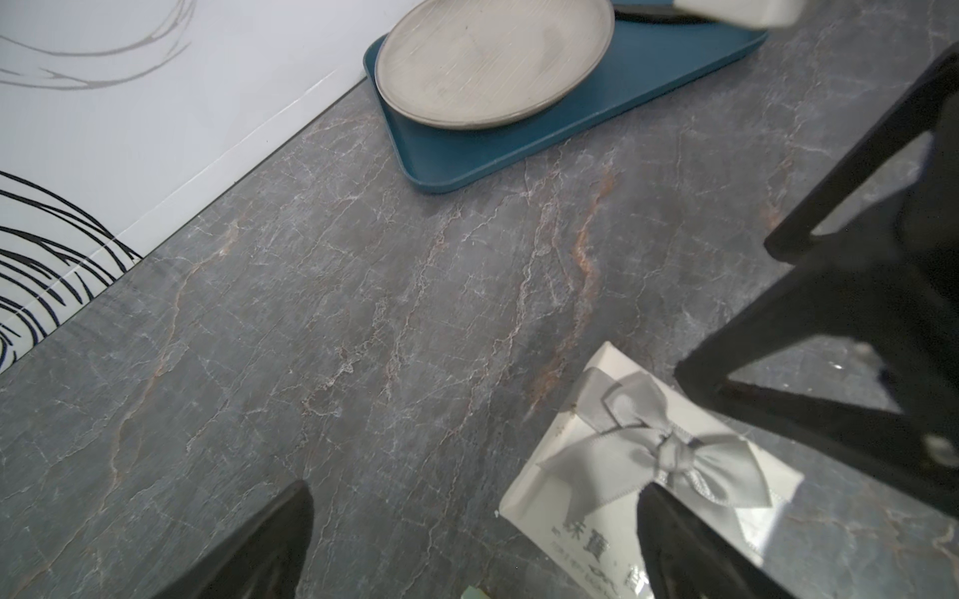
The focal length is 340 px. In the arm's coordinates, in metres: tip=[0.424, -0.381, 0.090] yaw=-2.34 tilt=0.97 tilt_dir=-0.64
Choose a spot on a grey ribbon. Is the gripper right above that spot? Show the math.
Grey ribbon: pixel (614, 462)
Where the gripper would land: (507, 492)
Gap right in the image ~ 0.043 m
Gap up in the image ~ 0.008 m
Image right, in the arm's axes = (cos(yaw), sin(yaw)) = (cos(-2.34), sin(-2.34)) = (-0.696, -0.718)
Image up, in the arm's axes = (-sin(yaw), cos(yaw)) = (0.718, -0.696)
Move = gap right * image right + gap up * image up = 0.043 * (-0.696, -0.718) + 0.008 * (0.718, -0.696) = (-0.024, -0.036) m
New position = tip + move = (0.424, -0.381) + (-0.024, -0.036) = (0.400, -0.417) m
Distance to move = sqrt((-0.024)**2 + (-0.036)**2) = 0.043 m
Lined up (within 0.02 m)? 0.043 >= 0.02, so no
